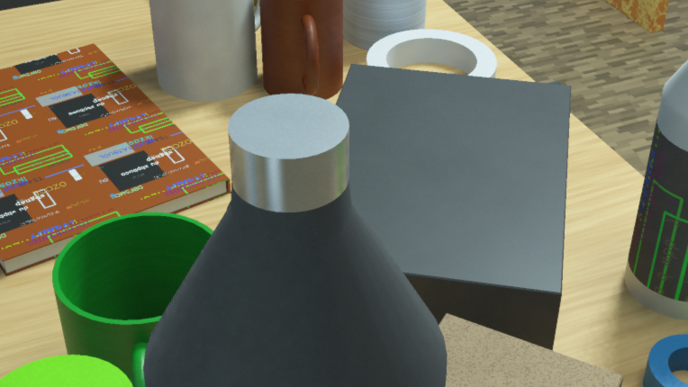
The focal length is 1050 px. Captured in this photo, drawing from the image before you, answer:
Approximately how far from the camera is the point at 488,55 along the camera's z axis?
0.881 m

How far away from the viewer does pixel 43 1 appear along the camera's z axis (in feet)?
3.528

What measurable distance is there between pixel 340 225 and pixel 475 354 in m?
0.246

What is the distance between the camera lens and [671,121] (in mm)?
596

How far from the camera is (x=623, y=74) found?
106.84 inches

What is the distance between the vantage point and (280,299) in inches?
10.45

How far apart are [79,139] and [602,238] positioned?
39.0 cm

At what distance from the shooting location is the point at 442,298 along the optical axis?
564 millimetres

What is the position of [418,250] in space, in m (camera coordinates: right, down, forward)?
(0.041, 0.031, 0.574)

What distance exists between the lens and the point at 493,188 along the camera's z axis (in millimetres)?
621

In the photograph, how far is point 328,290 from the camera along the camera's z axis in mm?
267

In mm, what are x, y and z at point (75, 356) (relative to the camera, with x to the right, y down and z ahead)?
(-53, 32, 210)

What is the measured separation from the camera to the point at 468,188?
62.1 cm

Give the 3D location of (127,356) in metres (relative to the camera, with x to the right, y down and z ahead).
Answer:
(-0.109, 0.082, 0.532)
